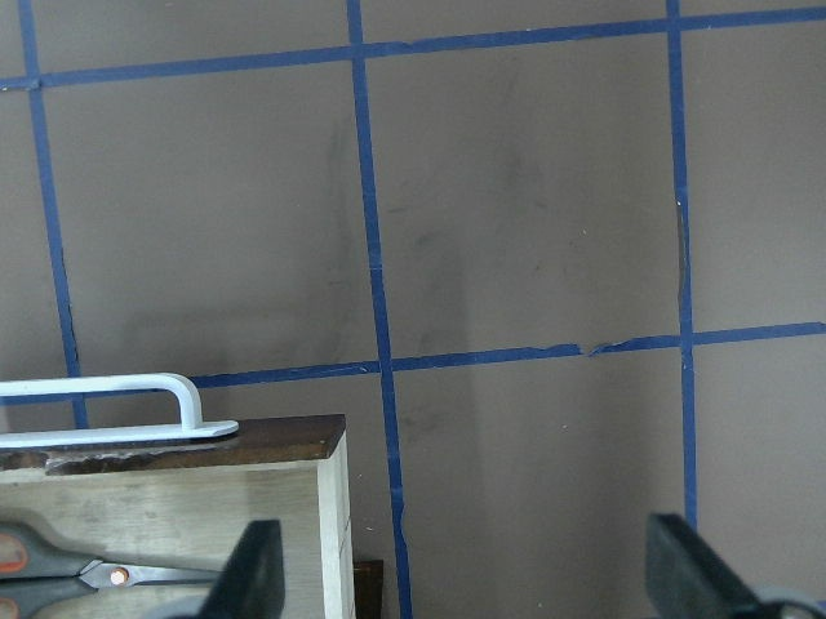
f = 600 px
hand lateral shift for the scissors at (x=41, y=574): Left: 23.4 centimetres.
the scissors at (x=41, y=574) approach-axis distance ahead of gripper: 18.3 centimetres.
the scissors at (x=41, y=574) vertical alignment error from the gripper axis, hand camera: Down: 11.6 centimetres.
